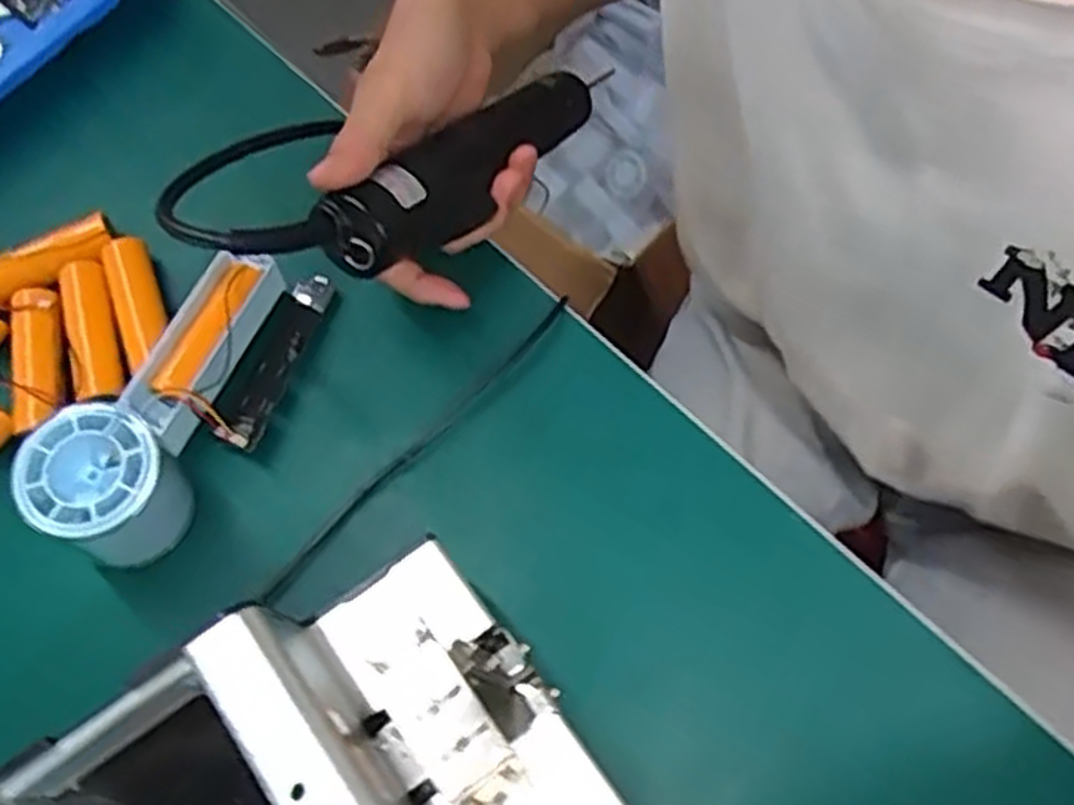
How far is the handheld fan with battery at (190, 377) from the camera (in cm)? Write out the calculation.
Edge pixels: (55, 539), (321, 275)
Physical size across the view ≈ 16.7 cm
Apparent size = sqrt((321 - 55)^2 + (539 - 275)^2) = 375 px
Focal length ≈ 970 px
Depth = focal length * physical size / apparent size = 970 * 16.7 / 375 = 43.2 cm
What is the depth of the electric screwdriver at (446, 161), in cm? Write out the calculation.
Edge pixels: (322, 246), (607, 76)
Physical size across the view ≈ 16.0 cm
Apparent size = sqrt((607 - 322)^2 + (246 - 76)^2) = 332 px
Depth = focal length * physical size / apparent size = 970 * 16.0 / 332 = 46.7 cm
